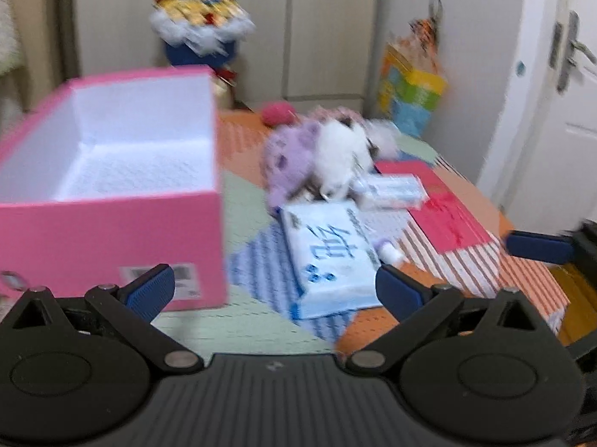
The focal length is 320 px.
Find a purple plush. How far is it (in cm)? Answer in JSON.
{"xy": [289, 148], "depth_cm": 32.6}
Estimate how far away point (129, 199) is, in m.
0.158
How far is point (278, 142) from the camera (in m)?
0.349
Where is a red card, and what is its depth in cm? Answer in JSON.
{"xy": [445, 221], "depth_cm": 33.0}
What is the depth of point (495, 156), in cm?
65.5
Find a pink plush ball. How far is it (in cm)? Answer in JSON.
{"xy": [277, 113], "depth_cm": 51.7}
